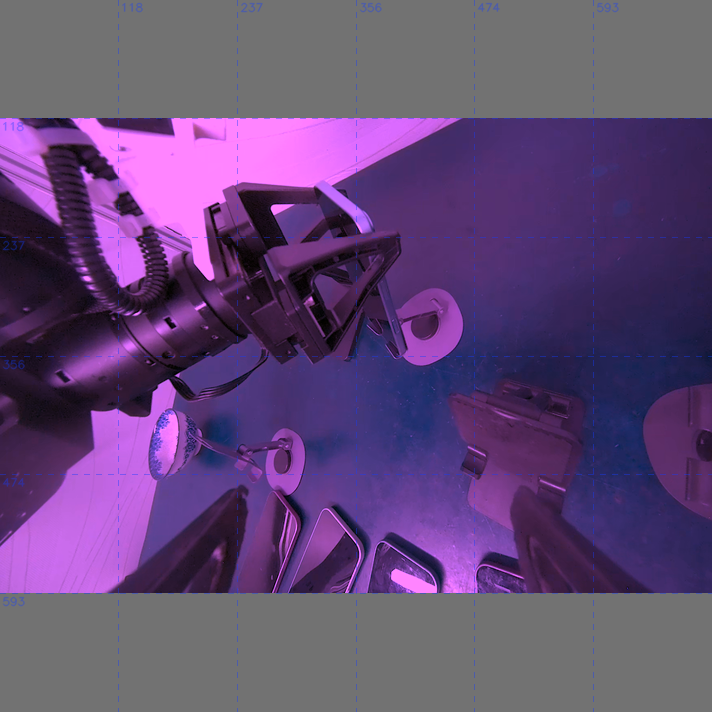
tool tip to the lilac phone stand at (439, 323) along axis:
227 millimeters
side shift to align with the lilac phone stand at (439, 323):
73 millimeters right
